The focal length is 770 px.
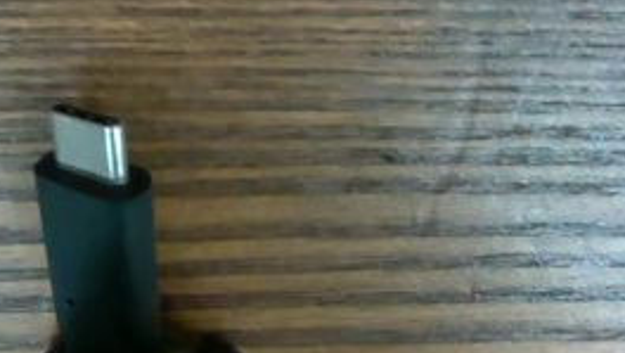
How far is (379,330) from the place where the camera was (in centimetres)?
9.8

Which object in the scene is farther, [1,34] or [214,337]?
[214,337]

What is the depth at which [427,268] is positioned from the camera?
93 millimetres

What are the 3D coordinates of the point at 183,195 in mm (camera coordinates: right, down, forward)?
(-14, 2, 82)

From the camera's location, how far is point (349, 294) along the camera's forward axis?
0.308 feet

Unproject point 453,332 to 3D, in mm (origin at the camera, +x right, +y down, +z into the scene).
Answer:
(16, 18, 100)

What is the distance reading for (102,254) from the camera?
0.259 ft

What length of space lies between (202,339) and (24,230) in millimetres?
26

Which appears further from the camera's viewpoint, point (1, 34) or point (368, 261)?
point (368, 261)

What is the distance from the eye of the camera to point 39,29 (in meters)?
0.069

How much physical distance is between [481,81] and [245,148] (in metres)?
0.024

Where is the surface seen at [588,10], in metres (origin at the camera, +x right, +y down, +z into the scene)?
(0.026, -0.016, 0.079)

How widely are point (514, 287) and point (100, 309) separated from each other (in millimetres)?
48

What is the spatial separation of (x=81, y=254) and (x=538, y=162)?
4.9cm

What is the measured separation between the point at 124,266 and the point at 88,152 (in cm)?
1.3

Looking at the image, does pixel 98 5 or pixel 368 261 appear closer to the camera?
pixel 98 5

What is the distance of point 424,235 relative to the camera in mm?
91

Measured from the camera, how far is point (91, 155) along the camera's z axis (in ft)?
0.246

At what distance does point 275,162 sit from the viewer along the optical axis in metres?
0.082

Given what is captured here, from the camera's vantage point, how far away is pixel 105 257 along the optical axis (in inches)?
3.12
